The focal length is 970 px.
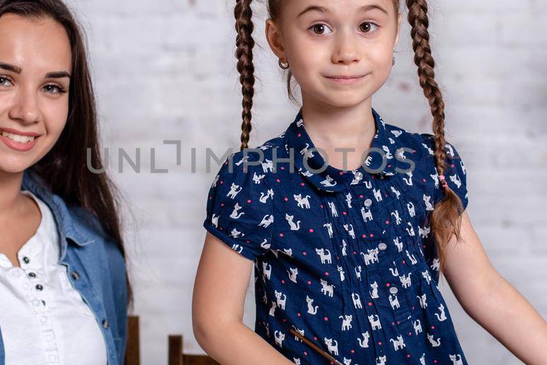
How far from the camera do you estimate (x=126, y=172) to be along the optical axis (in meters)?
2.48

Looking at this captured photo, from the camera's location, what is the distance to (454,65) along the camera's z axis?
8.16 feet

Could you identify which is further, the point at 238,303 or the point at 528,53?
the point at 528,53

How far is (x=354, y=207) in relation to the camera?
1.34m

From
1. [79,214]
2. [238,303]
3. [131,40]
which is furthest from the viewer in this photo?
[131,40]

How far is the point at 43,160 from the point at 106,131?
929mm

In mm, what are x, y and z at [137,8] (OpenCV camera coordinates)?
(-342, -440, 2417)

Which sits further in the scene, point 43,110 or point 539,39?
point 539,39

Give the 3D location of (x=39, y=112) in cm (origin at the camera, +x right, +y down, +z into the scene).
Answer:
(-33, -10, 134)

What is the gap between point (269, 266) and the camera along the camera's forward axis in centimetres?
132

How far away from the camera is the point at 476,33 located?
8.12ft

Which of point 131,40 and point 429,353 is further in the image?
point 131,40

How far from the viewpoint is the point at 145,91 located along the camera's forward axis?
8.01 feet

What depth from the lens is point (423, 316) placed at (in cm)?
138

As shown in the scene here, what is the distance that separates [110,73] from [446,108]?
2.83ft

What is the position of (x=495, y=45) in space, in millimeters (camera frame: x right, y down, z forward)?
(568, -350, 2480)

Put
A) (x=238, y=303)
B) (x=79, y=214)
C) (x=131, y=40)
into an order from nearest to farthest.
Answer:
(x=238, y=303) → (x=79, y=214) → (x=131, y=40)

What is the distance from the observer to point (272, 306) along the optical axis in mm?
1334

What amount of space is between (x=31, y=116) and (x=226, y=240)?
12.8 inches

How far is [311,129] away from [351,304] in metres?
0.25

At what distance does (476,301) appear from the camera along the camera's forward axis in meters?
1.36

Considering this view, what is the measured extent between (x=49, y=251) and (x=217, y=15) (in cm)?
113

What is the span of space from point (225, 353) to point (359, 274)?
0.76 ft
